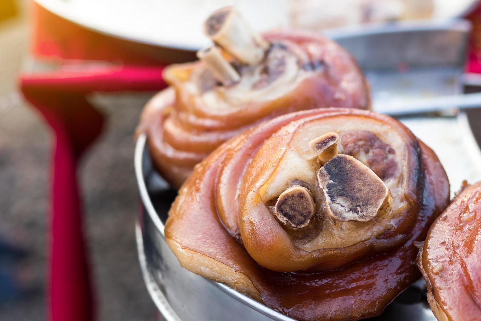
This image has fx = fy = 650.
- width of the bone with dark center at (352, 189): 2.9 centimeters
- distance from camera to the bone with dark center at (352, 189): 30.6 centimeters
